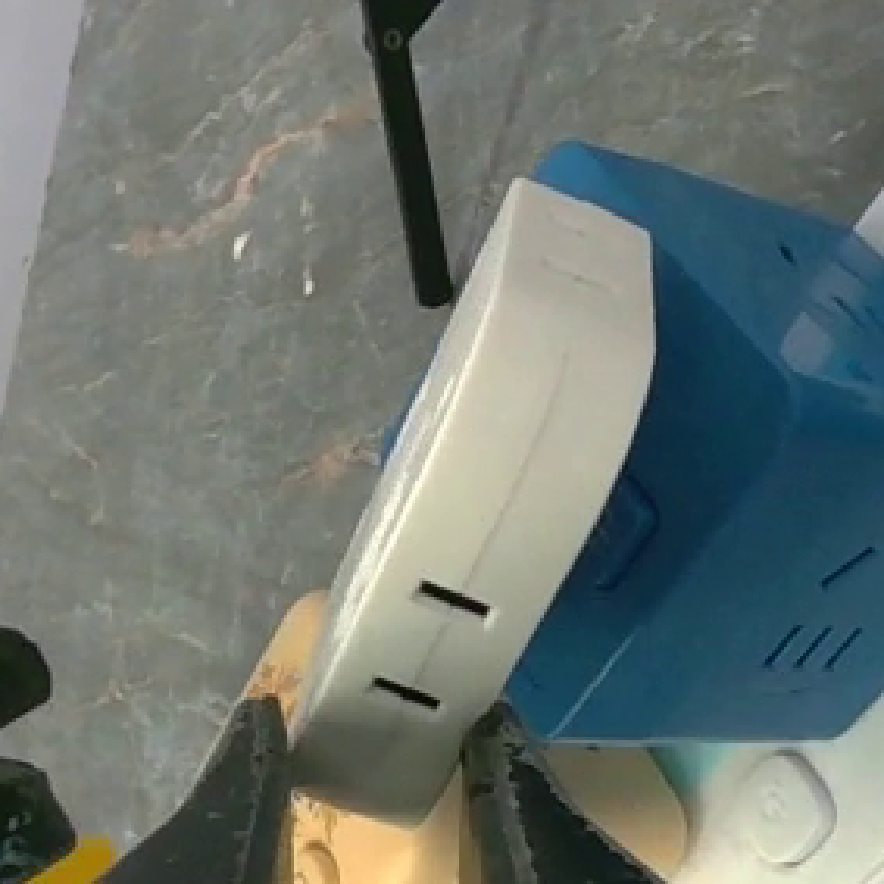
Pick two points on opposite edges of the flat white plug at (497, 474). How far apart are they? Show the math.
Physical span ≈ 6.6 cm
Edge pixels: (345, 806), (616, 216)
Span in pixels = √((616 − 345)² + (806 − 216)²) = 649 px
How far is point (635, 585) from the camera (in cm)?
15.9
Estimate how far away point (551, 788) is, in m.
0.115
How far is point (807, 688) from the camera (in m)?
0.188
